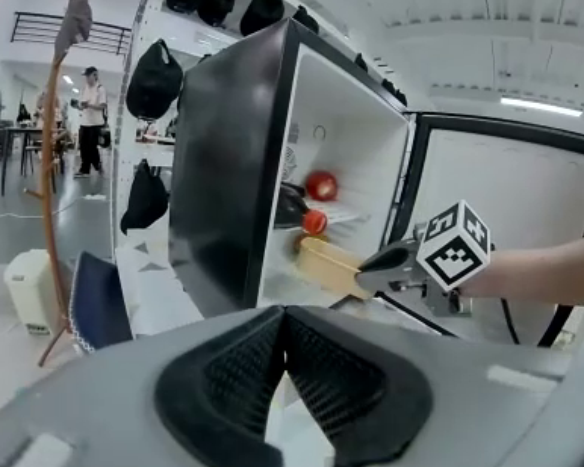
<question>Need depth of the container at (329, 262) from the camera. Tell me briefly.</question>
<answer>Roughly 38.8 cm from the viewpoint.</answer>
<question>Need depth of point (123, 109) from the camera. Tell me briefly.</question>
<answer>Roughly 55.3 cm from the viewpoint.</answer>
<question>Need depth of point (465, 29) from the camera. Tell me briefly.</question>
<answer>Roughly 151.1 cm from the viewpoint.</answer>
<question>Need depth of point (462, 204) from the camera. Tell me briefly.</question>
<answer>Roughly 25.2 cm from the viewpoint.</answer>
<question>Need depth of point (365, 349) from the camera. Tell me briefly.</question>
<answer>Roughly 7.0 cm from the viewpoint.</answer>
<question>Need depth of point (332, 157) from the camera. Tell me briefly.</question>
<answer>Roughly 61.3 cm from the viewpoint.</answer>
